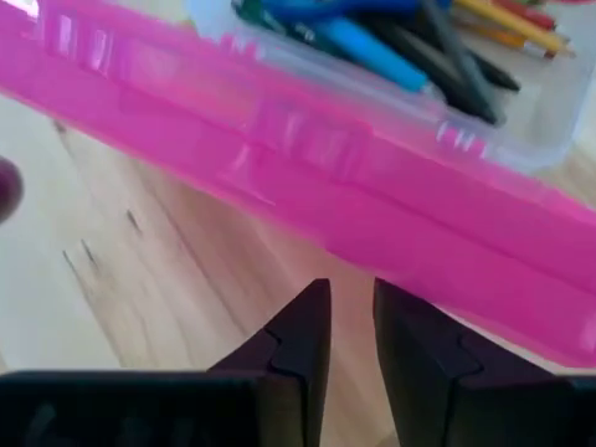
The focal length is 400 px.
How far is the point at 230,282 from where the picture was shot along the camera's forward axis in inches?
7.94

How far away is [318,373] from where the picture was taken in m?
0.069

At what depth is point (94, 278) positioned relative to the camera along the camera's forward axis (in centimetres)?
20.2

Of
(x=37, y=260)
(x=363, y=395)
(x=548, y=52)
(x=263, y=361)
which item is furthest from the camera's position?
(x=548, y=52)

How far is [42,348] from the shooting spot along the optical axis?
7.63 inches

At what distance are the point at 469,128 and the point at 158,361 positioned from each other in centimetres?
19.5

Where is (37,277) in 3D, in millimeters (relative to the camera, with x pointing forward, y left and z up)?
(206, 130, -27)

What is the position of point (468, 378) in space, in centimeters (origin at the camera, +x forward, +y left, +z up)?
(5.6, -2.5, -2.2)

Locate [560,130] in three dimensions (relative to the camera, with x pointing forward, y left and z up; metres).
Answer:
(0.223, -0.151, 0.053)

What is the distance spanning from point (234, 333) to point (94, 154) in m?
0.128

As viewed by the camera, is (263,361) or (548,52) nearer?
(263,361)

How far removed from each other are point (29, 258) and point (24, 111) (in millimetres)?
93

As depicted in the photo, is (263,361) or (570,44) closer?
(263,361)

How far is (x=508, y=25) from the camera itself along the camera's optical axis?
0.734ft

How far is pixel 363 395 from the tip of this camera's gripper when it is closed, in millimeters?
93

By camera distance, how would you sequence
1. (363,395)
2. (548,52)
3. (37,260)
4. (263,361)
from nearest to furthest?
(263,361) < (363,395) < (37,260) < (548,52)

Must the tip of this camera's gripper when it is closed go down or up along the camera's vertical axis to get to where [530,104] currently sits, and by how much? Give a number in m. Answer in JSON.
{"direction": "up", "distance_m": 0.090}

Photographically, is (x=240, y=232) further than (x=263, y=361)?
Yes

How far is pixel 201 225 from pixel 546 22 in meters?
0.234

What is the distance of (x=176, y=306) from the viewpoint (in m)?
0.197

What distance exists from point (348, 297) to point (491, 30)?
0.187m

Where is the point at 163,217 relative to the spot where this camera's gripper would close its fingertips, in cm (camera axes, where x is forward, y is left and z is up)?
(10.6, 8.6, 2.3)

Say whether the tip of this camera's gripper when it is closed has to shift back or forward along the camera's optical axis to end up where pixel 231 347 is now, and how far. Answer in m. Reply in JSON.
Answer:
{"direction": "forward", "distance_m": 0.081}

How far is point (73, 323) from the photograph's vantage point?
0.197 m

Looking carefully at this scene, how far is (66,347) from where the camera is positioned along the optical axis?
0.193m

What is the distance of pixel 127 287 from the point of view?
200 millimetres

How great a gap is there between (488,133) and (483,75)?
3.8 cm
